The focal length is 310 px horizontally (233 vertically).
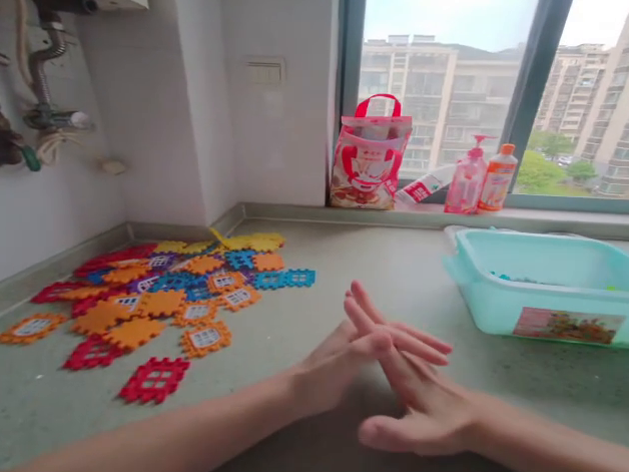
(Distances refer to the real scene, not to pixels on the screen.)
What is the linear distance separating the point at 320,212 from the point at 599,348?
0.573 metres

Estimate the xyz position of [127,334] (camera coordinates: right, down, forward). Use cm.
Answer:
(-23.1, 15.4, 44.8)

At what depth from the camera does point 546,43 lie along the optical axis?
54.1cm

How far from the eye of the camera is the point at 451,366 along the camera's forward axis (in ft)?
1.294

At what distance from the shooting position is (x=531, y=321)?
407 millimetres

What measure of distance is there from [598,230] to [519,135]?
35.4cm

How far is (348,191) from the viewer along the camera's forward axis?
0.716 m

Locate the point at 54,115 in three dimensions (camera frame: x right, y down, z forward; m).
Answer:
(-0.366, -0.226, 0.427)

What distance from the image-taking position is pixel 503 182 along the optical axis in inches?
27.04

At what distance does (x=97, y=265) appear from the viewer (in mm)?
591

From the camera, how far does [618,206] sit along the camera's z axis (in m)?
0.789

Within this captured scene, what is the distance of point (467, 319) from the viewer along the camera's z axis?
463mm

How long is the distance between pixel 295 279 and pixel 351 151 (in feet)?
1.086

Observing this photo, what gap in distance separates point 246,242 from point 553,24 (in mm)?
891

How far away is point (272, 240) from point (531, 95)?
738mm

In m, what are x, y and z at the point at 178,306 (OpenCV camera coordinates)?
(-0.189, 0.124, 0.492)

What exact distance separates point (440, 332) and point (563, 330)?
152 millimetres

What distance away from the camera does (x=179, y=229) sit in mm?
676
